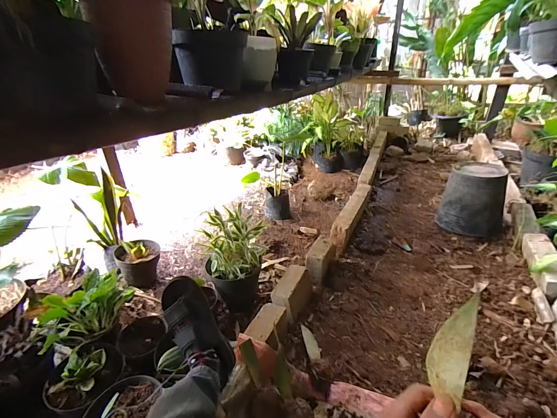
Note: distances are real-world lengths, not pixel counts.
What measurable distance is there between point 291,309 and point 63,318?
2.395 ft

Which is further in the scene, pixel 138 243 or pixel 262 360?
pixel 138 243

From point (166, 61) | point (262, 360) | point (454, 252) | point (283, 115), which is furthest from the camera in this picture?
point (283, 115)

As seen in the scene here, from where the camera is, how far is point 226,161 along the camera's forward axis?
2.792 meters

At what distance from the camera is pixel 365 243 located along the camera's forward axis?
1.497 meters

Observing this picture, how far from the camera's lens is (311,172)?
2.593 metres

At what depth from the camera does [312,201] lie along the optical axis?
2028 millimetres

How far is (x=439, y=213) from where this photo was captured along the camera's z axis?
164.1cm

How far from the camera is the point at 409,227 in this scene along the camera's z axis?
165.4cm

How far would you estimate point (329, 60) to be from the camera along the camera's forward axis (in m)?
1.461

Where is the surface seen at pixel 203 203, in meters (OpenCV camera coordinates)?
(-0.556, -0.043, 2.086)

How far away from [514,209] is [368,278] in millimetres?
997

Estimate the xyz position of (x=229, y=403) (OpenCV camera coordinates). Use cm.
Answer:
(-12.3, 48.8, 70.8)

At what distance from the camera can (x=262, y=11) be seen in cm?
111.8

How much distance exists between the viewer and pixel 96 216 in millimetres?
1210

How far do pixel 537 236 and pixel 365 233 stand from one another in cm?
73.8

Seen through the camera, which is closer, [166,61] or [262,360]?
[166,61]

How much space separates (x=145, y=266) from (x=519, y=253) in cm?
173.6

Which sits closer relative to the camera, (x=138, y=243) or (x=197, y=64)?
(x=197, y=64)

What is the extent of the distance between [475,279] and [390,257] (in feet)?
1.183

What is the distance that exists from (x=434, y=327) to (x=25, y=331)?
1300 mm

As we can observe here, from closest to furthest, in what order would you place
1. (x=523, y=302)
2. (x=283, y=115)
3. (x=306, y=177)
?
(x=523, y=302) < (x=306, y=177) < (x=283, y=115)

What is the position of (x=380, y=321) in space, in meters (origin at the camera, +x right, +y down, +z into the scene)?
(0.377, 0.413, 1.039)
